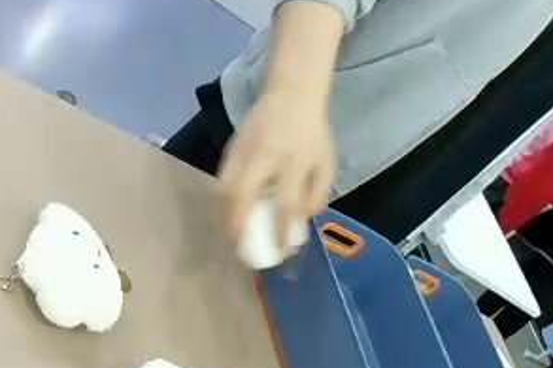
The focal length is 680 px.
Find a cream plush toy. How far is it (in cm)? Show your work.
Position in the image: (72, 268)
Edge pixels: (36, 225), (107, 330)
Size in the image = √((107 - 36)² + (330 - 225)²) = 127 px
Actual size ≈ 9.3 cm
Depth = focal length · actual size / size in the image = 680 · 9.3 / 127 = 49.8 cm
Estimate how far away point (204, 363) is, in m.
0.591
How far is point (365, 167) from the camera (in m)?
0.863
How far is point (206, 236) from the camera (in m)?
0.705
